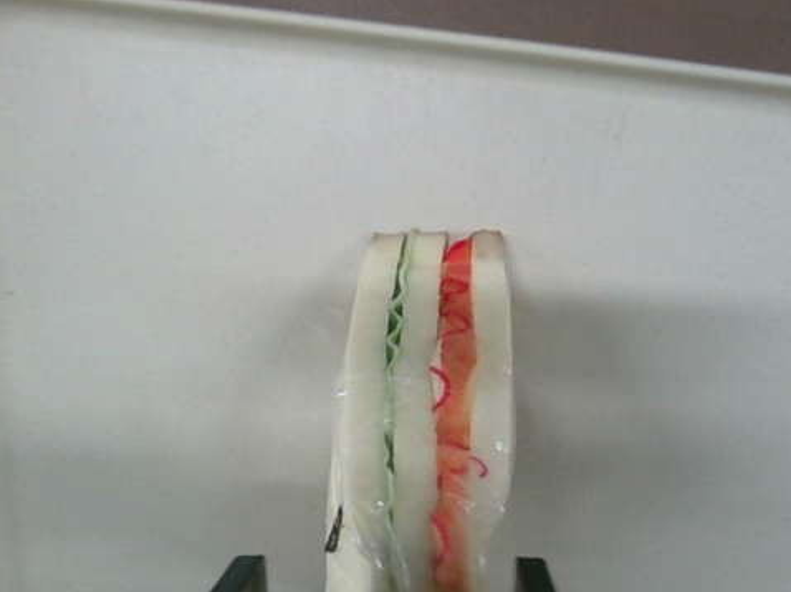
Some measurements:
### Could you work out how far sideways the hand needs to shift to line up with the wedge sandwich near <422, 485> (centimetres)?
right by 0.7 centimetres

### From the hand camera, give the wedge sandwich near <422, 485>'s vertical offset from the gripper centerline. Answer in centimetres.
up by 2.5 centimetres

### What's the camera's distance to the wedge sandwich near <422, 485> (centimetres)?
about 16.2 centimetres

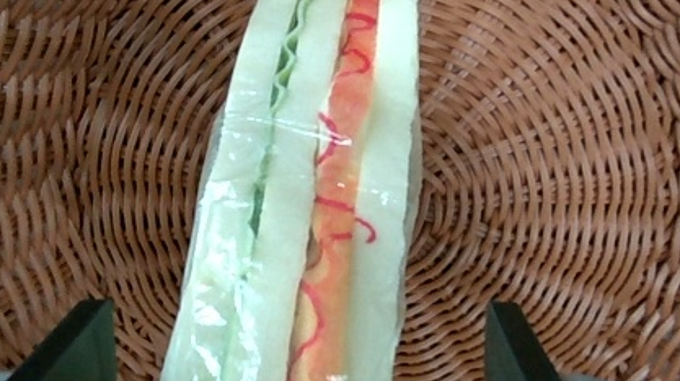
### Could you work out how far sideways the hand needs to shift to line up with the round wicker basket near <609, 35> (centimetres)?
right by 10.1 centimetres

### From the hand camera, give the sandwich near <309, 246>'s vertical offset from the gripper centerline. Answer in centimetres.
up by 2.3 centimetres

### What's the camera's distance to the sandwich near <309, 246> (centimetres)?
about 14.7 centimetres

